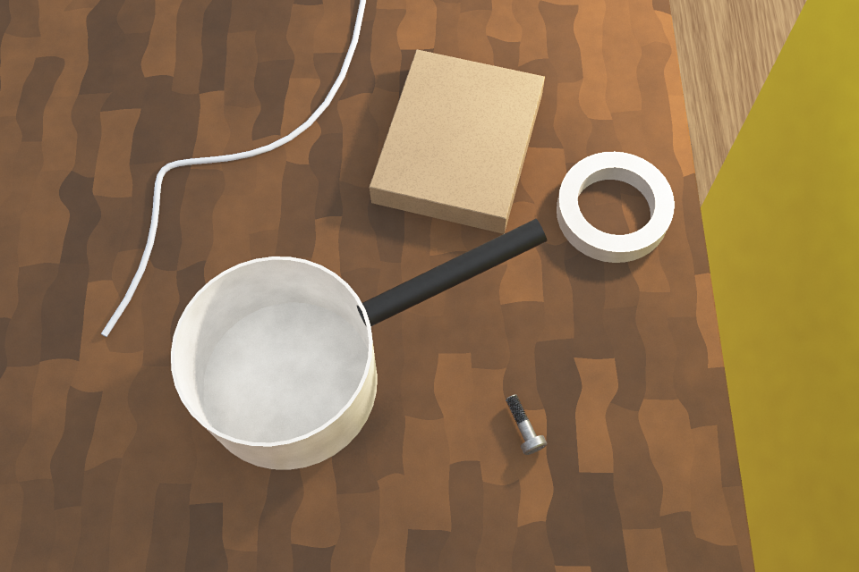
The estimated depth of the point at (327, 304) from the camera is 35.1 inches.
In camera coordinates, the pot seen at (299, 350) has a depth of 34.9 inches.
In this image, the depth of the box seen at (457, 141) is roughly 37.1 inches.
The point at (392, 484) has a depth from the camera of 32.9 inches.
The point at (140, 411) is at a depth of 34.2 inches.
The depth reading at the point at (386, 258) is 36.5 inches.
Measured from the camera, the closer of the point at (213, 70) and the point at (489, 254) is the point at (489, 254).
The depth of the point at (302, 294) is 34.9 inches.
